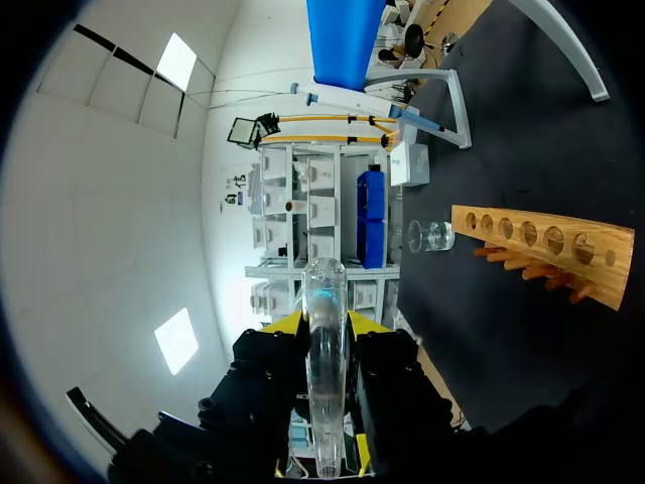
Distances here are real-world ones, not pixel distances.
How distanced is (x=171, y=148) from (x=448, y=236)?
2.429m

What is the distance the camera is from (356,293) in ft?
6.470

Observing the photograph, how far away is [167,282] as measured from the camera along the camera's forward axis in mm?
1684

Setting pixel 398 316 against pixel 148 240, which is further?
pixel 398 316

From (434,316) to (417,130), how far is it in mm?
485

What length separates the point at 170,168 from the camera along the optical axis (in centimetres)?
168.4

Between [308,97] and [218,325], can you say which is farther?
[218,325]

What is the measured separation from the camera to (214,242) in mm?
2419

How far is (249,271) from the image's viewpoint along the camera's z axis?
6.240 ft

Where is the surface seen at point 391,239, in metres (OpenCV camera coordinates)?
(0.652, 0.031, 2.082)

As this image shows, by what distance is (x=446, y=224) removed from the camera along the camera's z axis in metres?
0.385

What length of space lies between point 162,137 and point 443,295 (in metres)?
2.427

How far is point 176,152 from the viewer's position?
68.37 inches

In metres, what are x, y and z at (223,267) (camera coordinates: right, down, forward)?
(-1.319, 0.398, 2.463)

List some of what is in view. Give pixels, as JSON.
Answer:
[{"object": "beaker", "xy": [428, 236]}]

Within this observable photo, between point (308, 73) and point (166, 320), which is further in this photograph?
point (308, 73)

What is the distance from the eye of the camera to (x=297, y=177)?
1.983 m

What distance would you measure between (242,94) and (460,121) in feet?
9.170
